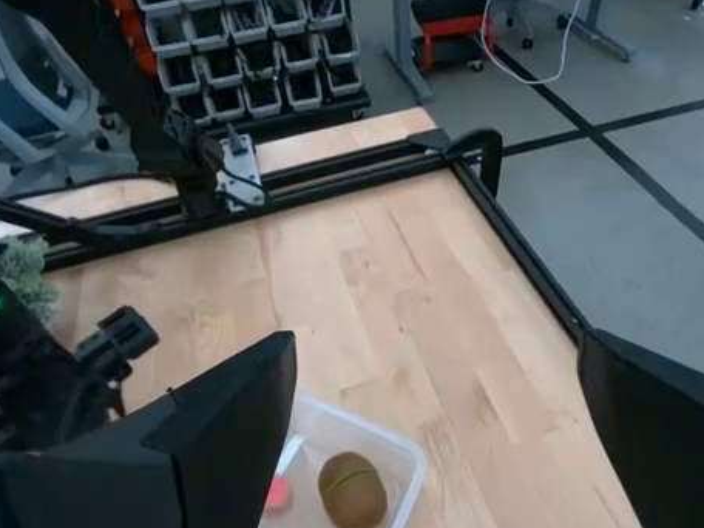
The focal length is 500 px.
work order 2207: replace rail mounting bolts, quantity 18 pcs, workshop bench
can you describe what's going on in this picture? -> a robot gripper's dark jaws hang over a light wooden table with a plastic container holding a brown oval item, with black metal rails along the table edges and a rack of small bins on the floor behind.
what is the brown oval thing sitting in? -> a clear plastic container
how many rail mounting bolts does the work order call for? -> it calls for 18 pcs.
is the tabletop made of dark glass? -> no, it's light wood
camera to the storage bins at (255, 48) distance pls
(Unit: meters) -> 2.17m
